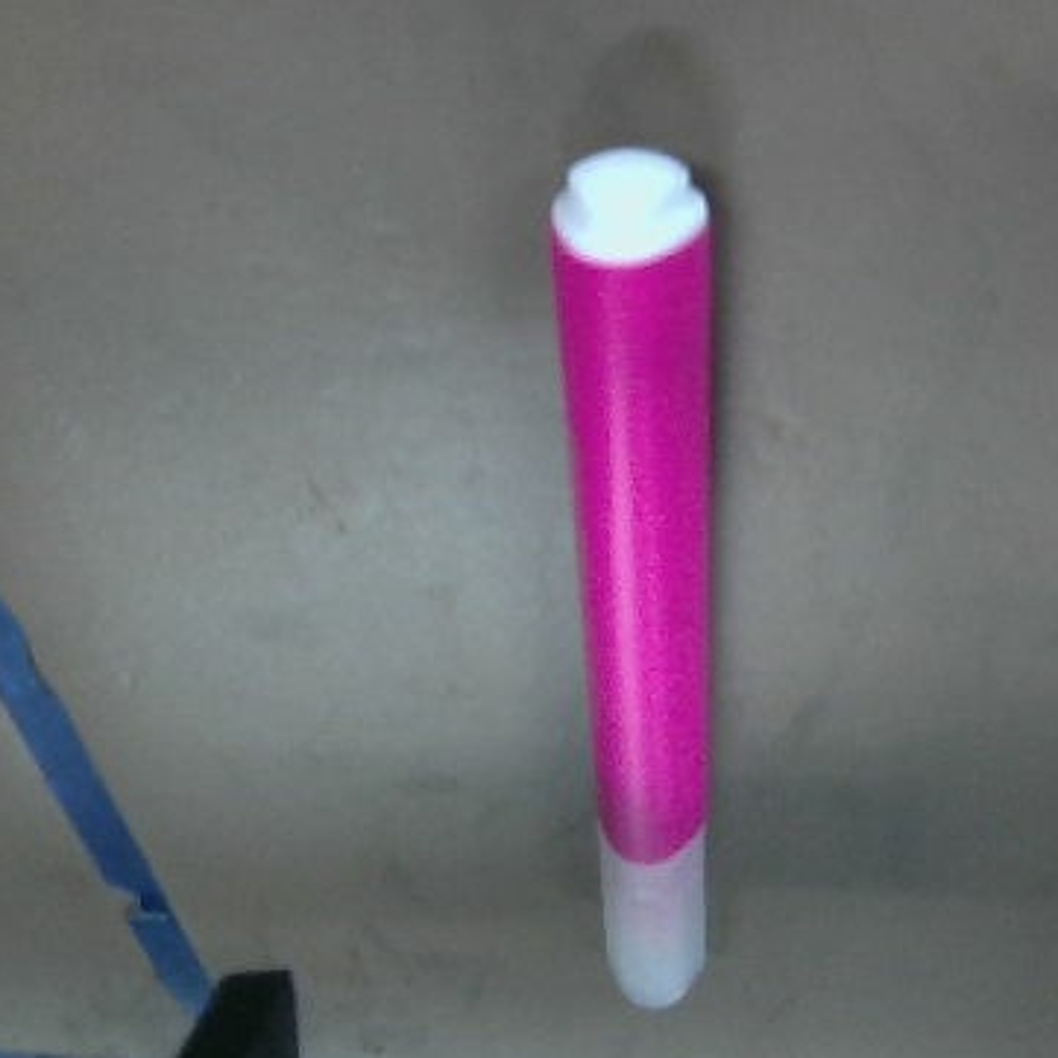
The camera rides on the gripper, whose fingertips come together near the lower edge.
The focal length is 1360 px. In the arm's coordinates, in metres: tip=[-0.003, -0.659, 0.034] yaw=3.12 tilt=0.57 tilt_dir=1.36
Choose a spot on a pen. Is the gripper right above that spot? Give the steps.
Pen: pixel (643, 628)
Spot straight below the gripper: (719, 787)
Offset right in the picture ≈ -0.010 m
Offset up in the picture ≈ 0.036 m
Picture right, in the arm's axes = (cos(yaw), sin(yaw)) = (cos(3.12), sin(3.12)) = (-1.000, 0.022)
Picture up, in the arm's axes = (-sin(yaw), cos(yaw)) = (-0.022, -1.000)
Move = offset right · picture right + offset up · picture up = -0.010 · (-1.000, 0.022) + 0.036 · (-0.022, -1.000) = (0.009, -0.036) m
Goal = tip + move = (-0.003, -0.659) + (0.009, -0.036) = (0.006, -0.695) m
Distance to move = √(0.009² + (-0.036)²) = 0.037 m
Lined up (within 0.02 m)? 0.037 ≥ 0.02, so no
